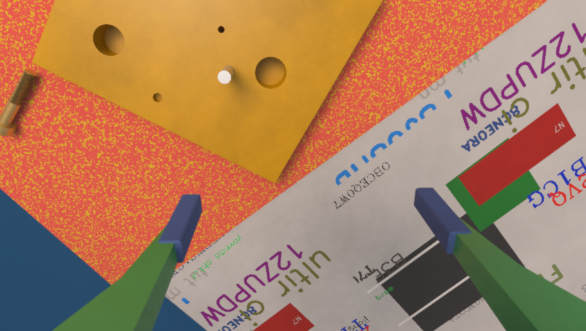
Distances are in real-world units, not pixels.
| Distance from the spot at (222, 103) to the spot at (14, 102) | 147 mm |
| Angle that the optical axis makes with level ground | 70 degrees |
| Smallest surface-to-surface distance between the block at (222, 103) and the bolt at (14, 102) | 12 mm |
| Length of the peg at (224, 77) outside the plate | 42 mm |
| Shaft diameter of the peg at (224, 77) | 8 mm |
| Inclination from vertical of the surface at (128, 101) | 90 degrees |
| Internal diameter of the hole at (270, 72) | 22 mm |
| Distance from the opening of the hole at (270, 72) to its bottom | 22 mm |
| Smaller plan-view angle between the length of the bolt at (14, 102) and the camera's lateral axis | 54 degrees |
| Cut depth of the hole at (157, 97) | 7 mm |
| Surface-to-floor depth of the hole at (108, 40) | 21 mm |
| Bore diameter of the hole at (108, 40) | 20 mm |
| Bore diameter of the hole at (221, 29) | 4 mm |
